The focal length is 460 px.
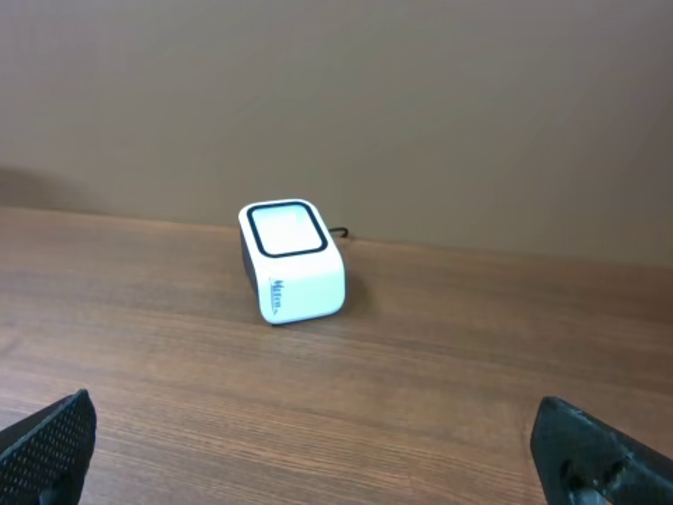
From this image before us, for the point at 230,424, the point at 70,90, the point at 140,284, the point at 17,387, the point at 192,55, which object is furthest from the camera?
the point at 70,90

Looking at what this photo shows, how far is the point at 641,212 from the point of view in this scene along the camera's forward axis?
0.561 m

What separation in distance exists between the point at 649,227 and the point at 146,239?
0.649m

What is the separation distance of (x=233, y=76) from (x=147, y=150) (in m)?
0.174

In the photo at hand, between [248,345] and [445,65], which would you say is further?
[445,65]

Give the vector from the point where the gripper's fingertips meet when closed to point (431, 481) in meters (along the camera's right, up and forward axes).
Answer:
(0.066, -0.113, 0.201)

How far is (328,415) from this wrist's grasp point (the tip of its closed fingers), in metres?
0.264

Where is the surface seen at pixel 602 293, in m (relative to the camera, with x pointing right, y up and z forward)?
(0.297, -0.047, 0.523)

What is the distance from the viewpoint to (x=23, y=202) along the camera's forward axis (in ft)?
2.367

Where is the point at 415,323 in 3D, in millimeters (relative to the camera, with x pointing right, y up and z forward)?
(78, -71, 459)

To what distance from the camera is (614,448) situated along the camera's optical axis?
73 mm

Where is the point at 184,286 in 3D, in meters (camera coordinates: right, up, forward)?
(-0.174, -0.039, 0.510)

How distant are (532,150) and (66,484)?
1.879 ft

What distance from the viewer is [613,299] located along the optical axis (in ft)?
1.686

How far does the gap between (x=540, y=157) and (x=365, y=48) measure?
246 mm

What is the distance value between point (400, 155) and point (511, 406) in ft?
1.094

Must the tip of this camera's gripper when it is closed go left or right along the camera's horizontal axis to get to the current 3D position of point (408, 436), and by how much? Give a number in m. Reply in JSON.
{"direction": "right", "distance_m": 0.056}

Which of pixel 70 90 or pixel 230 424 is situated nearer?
pixel 230 424

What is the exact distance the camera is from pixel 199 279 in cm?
52.5

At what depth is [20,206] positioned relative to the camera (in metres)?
0.721

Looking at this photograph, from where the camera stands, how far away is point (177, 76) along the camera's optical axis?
0.587 metres

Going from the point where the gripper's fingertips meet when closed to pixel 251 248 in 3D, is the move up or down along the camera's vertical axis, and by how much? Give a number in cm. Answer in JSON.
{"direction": "up", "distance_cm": 3.8}

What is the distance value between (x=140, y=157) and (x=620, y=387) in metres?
0.635

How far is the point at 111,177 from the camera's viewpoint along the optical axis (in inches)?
26.44

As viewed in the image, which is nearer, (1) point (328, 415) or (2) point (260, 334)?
(1) point (328, 415)

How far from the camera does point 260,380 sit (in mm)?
375

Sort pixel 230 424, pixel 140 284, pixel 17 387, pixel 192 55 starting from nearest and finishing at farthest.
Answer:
pixel 230 424, pixel 17 387, pixel 140 284, pixel 192 55
